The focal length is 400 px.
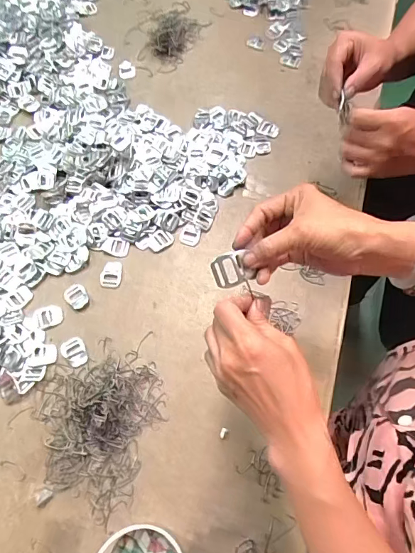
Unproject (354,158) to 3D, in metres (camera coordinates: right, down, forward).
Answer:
(0.173, -0.140, 0.472)

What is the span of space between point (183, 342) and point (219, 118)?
1.292ft

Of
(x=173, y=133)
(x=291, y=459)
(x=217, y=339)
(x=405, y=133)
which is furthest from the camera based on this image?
(x=173, y=133)

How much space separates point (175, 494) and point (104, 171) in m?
0.47

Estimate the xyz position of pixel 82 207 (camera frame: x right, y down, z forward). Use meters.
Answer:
(-0.193, -0.105, 0.615)

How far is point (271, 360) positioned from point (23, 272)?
1.428 feet

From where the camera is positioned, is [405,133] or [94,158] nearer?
[405,133]

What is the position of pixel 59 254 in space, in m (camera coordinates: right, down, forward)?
(-0.221, -0.032, 0.598)

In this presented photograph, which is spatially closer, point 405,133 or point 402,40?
point 405,133

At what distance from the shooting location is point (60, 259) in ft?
1.95

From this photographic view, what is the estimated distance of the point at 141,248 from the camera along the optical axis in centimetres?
60.6

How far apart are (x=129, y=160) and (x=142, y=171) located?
2.8 centimetres

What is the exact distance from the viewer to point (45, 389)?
529mm

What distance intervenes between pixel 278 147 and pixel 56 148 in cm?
36.6

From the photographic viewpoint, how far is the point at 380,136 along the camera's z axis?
43.9 centimetres

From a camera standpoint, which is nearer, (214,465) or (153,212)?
(214,465)

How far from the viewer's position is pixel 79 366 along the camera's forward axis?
53.9cm

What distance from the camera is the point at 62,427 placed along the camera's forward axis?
0.51 meters

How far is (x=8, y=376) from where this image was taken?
530 millimetres

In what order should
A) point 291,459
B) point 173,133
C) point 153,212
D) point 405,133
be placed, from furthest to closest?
point 173,133 > point 153,212 > point 405,133 > point 291,459

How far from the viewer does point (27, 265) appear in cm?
59.4

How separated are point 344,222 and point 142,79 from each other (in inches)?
22.45

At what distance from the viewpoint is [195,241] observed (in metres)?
0.61
